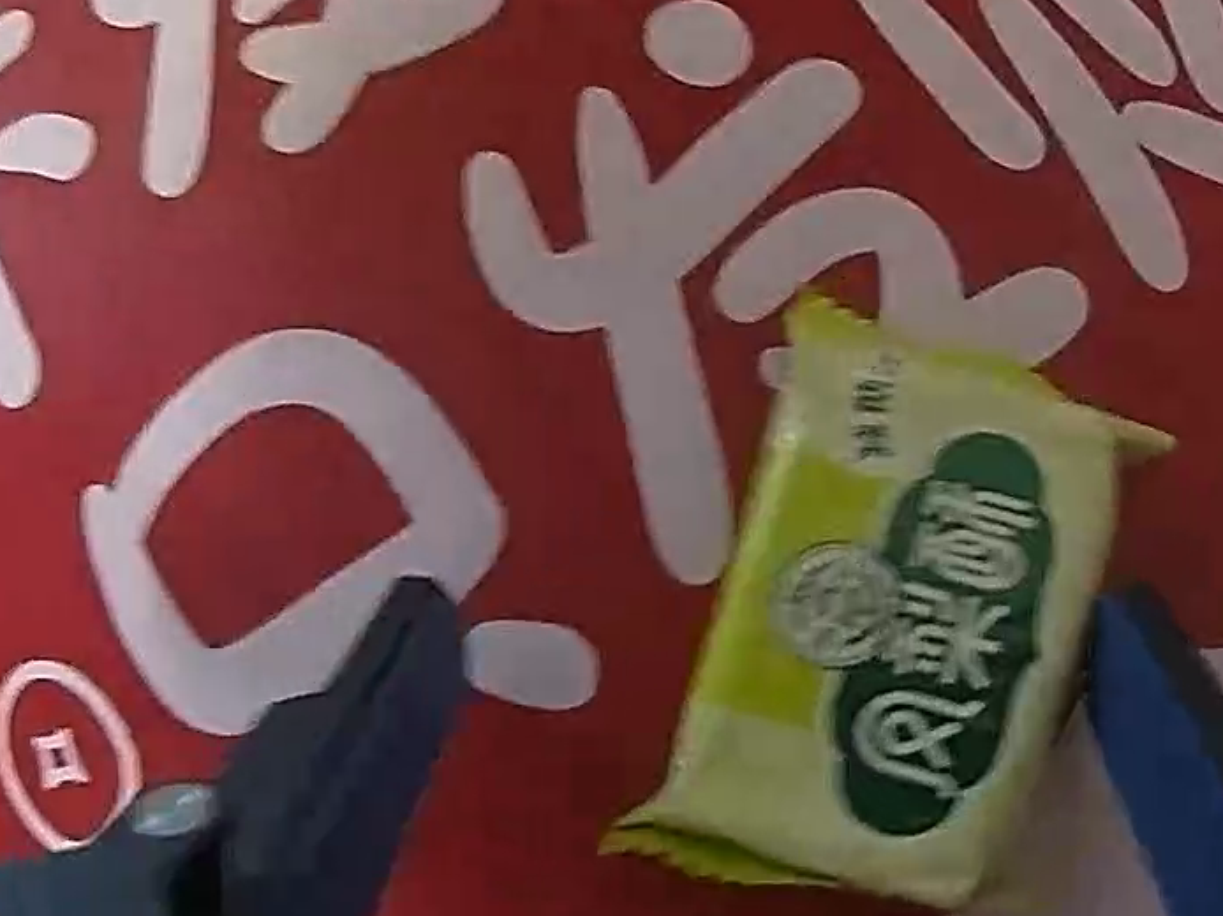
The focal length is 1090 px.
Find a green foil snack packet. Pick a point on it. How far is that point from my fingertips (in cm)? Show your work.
Where the fingertips would meet: at (757, 603), depth ~ 13.1 cm
Green foil snack packet: at (889, 656), depth ~ 10.9 cm
Ahead = object depth - fingertip depth = 10.9 - 13.1 = -2.2 cm
Right of the fingertips ~ 1.4 cm
Down from the fingertips ~ 0.0 cm
Straight-line distance = sqrt(ahead**2 + right**2 + down**2) = sqrt((-2.2)**2 + 1.4**2 + 0.0**2) = 2.6 cm
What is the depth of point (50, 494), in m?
0.133
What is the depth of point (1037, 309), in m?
0.141
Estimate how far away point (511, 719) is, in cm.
12.4
